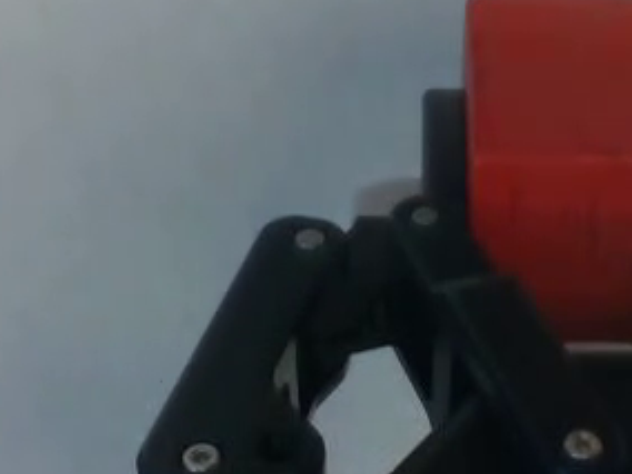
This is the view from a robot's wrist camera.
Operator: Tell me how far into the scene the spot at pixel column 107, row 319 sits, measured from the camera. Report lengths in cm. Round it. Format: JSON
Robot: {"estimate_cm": 45}
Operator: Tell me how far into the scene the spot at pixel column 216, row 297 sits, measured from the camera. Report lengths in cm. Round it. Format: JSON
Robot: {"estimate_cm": 43}
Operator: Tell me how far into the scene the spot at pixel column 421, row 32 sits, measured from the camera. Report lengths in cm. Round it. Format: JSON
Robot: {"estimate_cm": 36}
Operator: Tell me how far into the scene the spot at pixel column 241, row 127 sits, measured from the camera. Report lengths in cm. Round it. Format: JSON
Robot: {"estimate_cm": 39}
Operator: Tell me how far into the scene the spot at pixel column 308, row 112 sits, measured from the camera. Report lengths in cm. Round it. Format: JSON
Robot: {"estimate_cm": 38}
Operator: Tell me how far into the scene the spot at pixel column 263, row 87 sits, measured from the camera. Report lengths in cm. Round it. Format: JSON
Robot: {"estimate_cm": 38}
